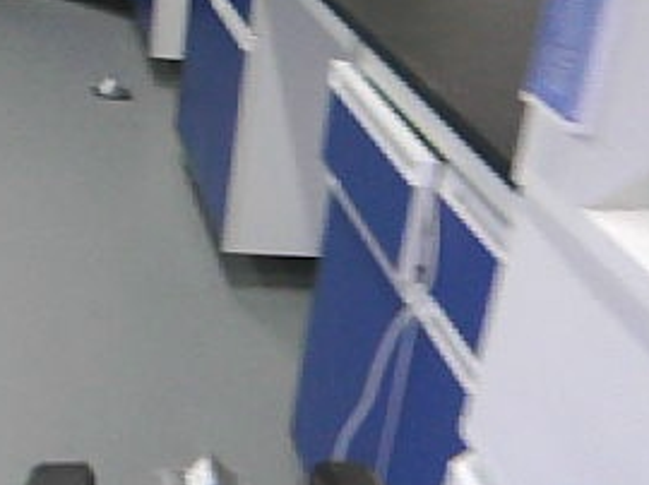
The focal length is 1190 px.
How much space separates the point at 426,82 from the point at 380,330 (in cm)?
30.7

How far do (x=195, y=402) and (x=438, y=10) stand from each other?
0.798 metres

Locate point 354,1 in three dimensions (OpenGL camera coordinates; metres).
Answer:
(0.041, 0.319, -1.582)

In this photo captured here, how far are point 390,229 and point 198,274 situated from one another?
114.0 cm

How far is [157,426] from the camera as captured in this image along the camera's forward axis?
1.914 m

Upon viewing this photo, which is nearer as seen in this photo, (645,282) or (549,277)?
(645,282)

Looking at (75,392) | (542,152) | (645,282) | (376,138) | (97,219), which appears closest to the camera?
(645,282)

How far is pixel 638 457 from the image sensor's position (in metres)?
0.641

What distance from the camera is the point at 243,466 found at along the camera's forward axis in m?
1.862

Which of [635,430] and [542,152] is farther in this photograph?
[542,152]

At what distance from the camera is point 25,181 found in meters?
2.735

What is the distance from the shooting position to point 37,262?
2358 mm

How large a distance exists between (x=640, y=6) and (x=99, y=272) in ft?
6.066

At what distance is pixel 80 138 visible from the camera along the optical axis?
10.028 feet

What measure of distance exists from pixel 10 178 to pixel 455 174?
1751 mm

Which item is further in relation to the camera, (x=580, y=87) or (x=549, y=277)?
(x=549, y=277)

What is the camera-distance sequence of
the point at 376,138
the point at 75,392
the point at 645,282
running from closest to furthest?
1. the point at 645,282
2. the point at 376,138
3. the point at 75,392

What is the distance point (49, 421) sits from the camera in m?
1.868

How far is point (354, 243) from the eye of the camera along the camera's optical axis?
149.8 centimetres

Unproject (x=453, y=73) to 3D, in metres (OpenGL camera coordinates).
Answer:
(0.141, 0.186, -1.326)

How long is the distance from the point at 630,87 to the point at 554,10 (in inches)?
3.05

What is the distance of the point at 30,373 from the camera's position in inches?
77.94

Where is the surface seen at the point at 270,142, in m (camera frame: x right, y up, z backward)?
(-0.099, 0.188, -2.244)
